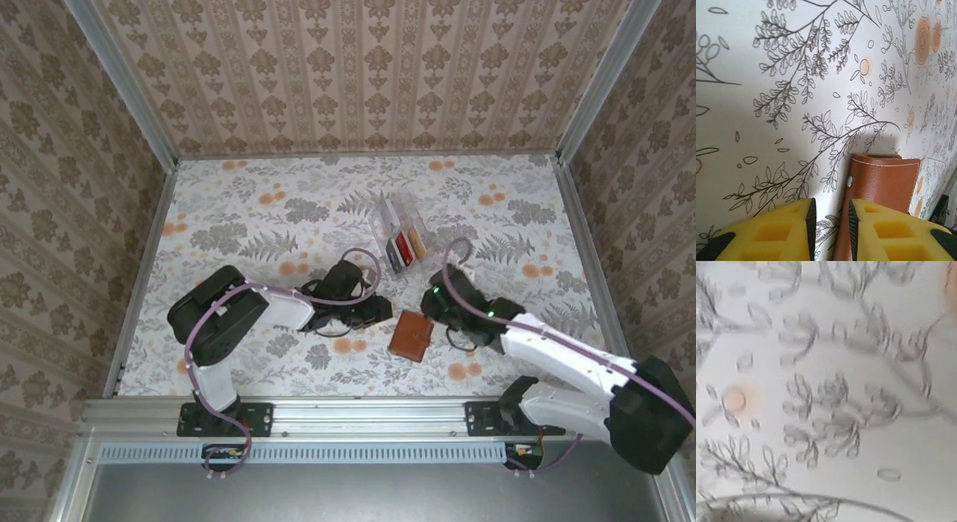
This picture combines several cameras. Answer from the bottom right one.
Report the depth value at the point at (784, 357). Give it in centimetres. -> I'd estimate 17.9 centimetres.
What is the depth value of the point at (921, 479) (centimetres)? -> I'd estimate 16.3 centimetres.
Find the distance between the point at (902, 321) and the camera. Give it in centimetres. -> Maybe 16.8 centimetres.
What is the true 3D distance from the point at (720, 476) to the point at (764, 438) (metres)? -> 0.021 metres or so.
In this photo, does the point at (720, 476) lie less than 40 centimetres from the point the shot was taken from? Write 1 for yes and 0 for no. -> 1
